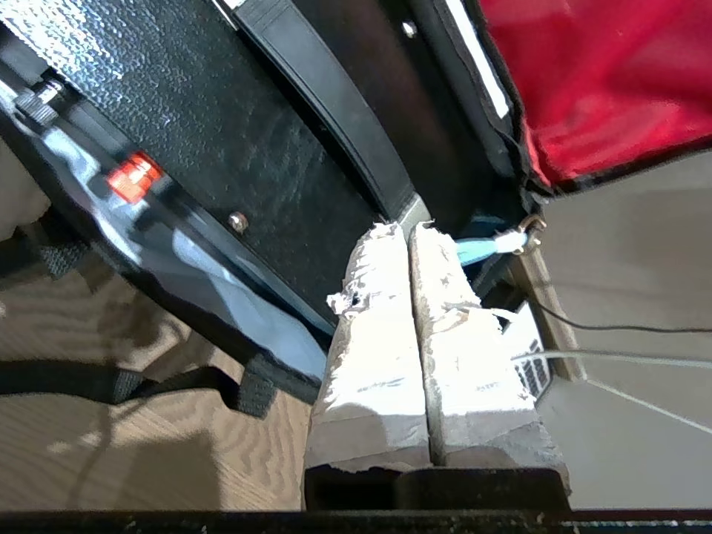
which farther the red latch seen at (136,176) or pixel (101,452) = Pixel (101,452).
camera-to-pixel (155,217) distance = 24.3 cm.
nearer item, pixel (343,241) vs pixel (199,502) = Pixel (343,241).
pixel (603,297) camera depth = 52.6 cm.
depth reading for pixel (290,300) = 29.7 cm.
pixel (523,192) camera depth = 35.1 cm.
